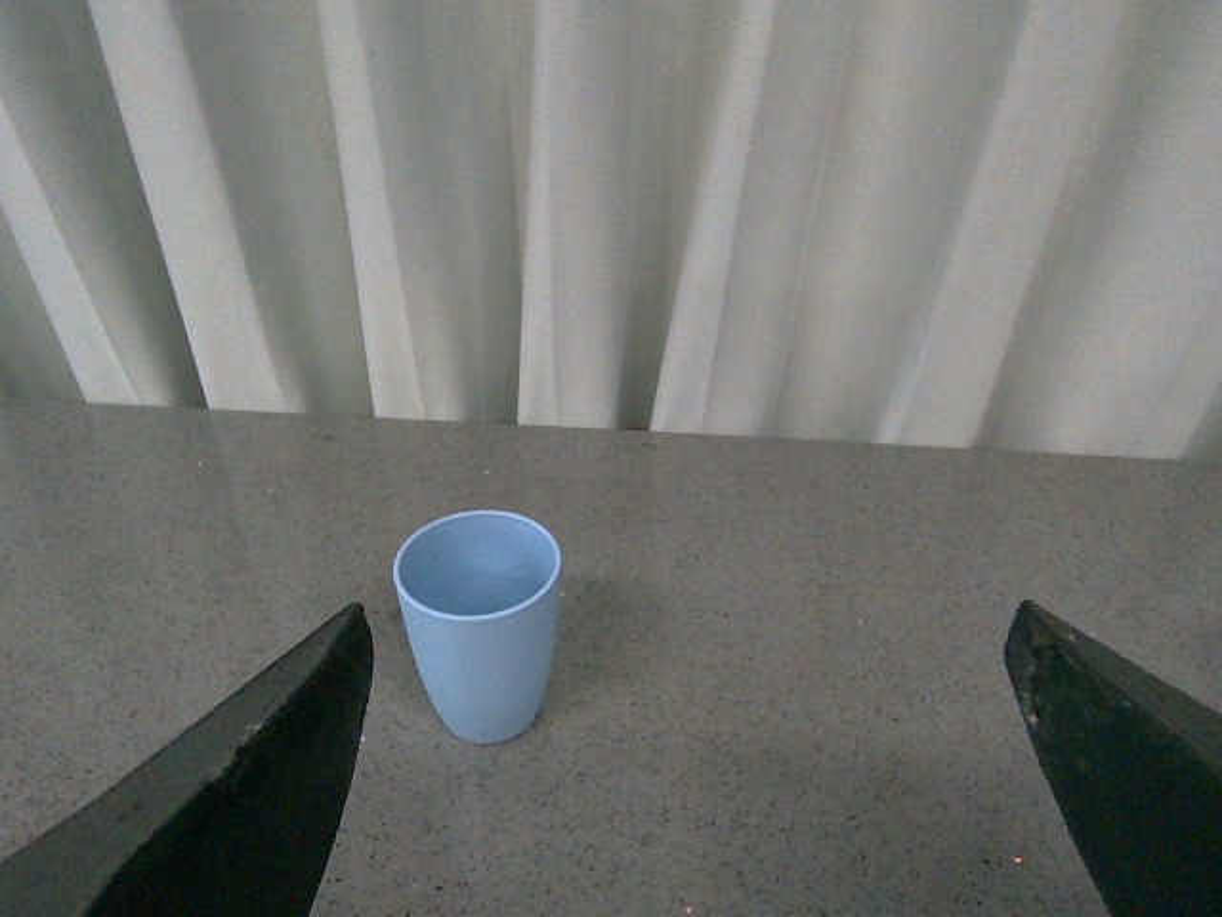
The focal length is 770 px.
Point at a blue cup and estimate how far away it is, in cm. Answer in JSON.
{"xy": [480, 619], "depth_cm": 33.0}
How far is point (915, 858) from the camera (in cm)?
34.9
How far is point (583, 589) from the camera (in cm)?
50.2
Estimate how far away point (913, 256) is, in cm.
58.8
